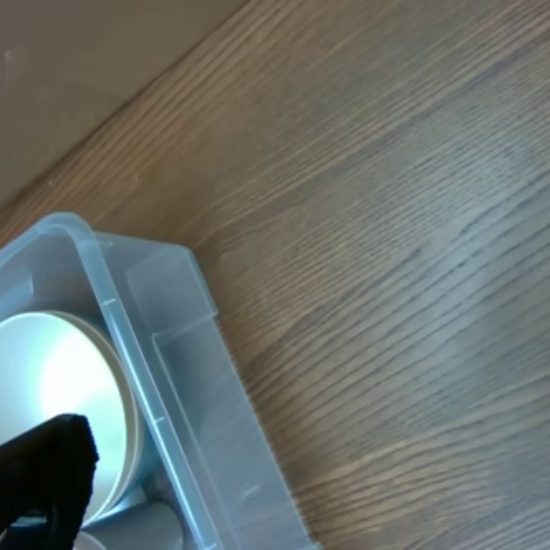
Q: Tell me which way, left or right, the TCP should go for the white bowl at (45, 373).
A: left
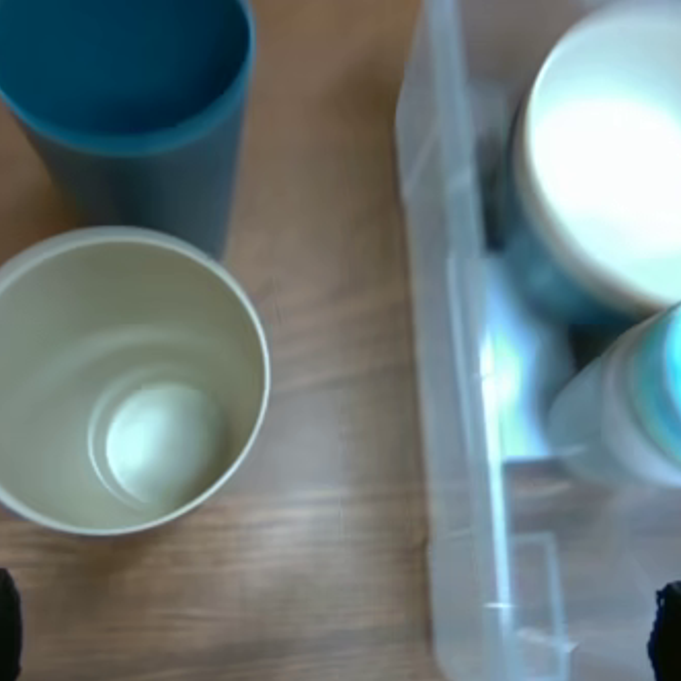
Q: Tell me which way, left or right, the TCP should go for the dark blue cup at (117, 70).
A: left
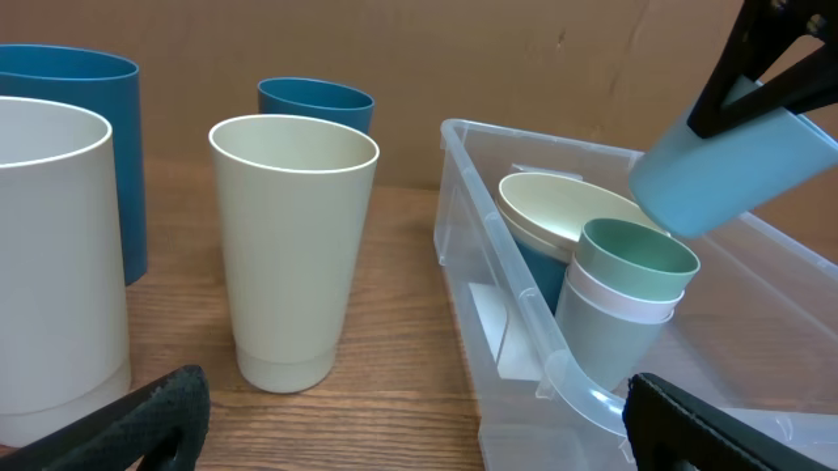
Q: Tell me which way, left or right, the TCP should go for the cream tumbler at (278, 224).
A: left
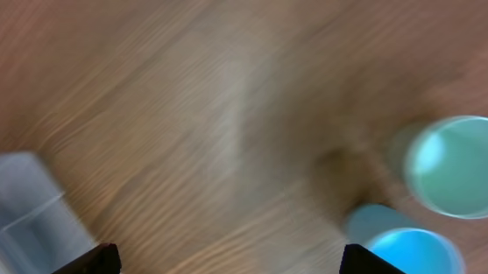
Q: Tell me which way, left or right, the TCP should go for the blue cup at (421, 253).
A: right
